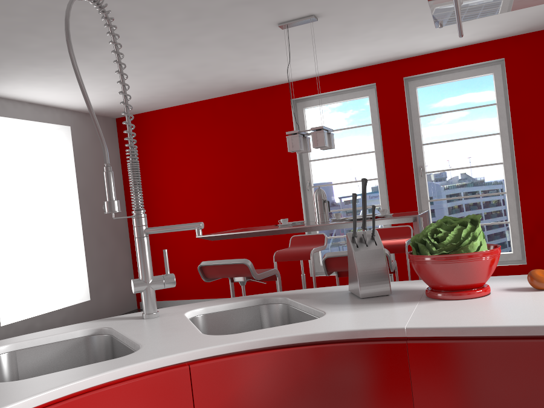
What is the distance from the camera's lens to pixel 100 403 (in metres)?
1.00

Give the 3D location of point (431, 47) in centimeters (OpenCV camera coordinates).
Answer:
(162, -159, 553)

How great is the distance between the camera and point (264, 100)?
645cm

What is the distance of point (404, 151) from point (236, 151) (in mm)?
2024

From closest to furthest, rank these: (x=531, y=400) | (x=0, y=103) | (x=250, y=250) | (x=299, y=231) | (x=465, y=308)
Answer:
(x=531, y=400)
(x=465, y=308)
(x=299, y=231)
(x=0, y=103)
(x=250, y=250)

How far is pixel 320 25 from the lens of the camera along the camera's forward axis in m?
4.43

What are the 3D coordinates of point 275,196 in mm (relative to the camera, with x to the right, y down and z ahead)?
(46, -94, 6440)

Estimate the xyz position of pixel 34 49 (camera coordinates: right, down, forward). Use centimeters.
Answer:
(-187, -121, 420)

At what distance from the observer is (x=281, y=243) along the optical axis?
21.1ft

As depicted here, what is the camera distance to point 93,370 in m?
1.03

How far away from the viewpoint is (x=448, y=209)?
5.85 meters

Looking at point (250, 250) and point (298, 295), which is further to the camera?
point (250, 250)

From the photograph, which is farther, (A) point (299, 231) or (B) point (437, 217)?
(B) point (437, 217)

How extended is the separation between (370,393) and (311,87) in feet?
17.7

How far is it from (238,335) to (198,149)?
575 centimetres

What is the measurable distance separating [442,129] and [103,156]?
4.17 metres

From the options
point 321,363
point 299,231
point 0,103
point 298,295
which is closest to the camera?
point 321,363

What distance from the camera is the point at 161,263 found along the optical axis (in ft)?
23.2

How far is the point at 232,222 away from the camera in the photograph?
6662mm

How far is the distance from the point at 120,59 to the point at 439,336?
3.68 ft

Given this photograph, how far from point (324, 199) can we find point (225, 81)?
2.38 m

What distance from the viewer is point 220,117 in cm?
667
